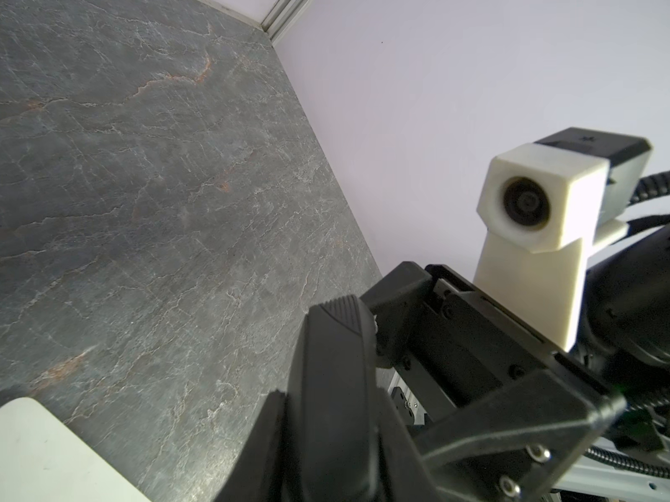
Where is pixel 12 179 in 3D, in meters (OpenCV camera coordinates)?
(-0.246, -0.051, 0.200)

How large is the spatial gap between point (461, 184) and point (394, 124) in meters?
0.18

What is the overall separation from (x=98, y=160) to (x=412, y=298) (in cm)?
30.0

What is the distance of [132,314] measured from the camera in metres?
0.23

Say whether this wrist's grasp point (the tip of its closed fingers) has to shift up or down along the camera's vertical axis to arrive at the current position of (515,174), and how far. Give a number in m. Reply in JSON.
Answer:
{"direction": "up", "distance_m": 0.075}

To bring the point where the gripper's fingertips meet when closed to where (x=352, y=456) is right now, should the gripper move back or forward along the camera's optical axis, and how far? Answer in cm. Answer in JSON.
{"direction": "back", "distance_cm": 3.7}

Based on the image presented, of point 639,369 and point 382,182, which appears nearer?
point 639,369

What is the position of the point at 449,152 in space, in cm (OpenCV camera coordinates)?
(22.6, -18.4, 57.7)

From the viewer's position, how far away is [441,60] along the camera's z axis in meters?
0.54

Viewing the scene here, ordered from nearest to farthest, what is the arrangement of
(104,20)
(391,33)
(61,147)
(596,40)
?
(61,147) → (104,20) → (596,40) → (391,33)

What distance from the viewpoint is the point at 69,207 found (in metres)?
0.22

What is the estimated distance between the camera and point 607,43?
18.03 inches

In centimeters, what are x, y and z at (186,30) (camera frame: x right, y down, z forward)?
(-22.1, -30.7, 40.2)

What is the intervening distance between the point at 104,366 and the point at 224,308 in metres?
0.12

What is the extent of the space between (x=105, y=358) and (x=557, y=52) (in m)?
0.72

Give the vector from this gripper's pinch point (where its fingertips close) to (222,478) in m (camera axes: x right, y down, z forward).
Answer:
(-0.097, 0.143, 0.156)

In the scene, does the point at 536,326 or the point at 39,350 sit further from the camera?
the point at 39,350

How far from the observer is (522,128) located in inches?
20.71

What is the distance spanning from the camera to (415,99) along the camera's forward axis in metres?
0.57

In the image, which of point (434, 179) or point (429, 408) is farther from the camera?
point (434, 179)

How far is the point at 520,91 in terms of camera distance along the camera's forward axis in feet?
1.68

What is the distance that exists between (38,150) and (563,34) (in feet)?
2.32

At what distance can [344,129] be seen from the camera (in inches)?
24.63

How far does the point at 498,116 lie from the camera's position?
534 millimetres

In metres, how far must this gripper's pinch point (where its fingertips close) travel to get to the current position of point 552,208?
0.10

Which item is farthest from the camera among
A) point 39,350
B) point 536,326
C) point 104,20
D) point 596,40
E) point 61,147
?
point 596,40

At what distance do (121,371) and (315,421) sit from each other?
23.2 centimetres
